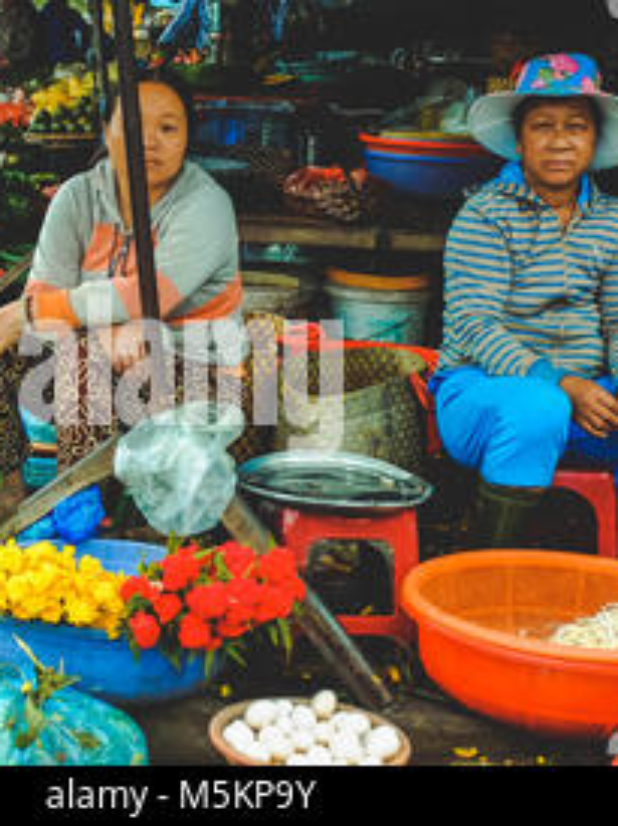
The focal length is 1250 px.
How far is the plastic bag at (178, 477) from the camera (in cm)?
280.3
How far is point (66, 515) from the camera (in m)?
3.146
